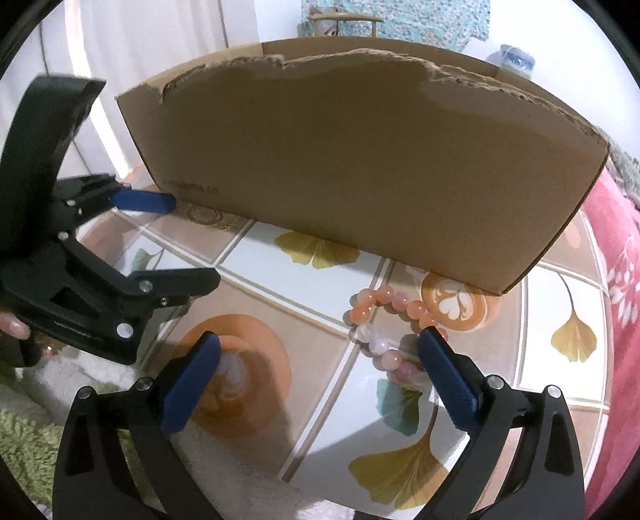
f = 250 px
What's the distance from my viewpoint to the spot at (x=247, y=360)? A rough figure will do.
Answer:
11cm
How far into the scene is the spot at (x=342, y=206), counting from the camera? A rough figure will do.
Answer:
12cm
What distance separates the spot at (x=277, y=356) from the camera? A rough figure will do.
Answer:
11cm
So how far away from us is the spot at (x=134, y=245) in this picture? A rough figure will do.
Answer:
16cm
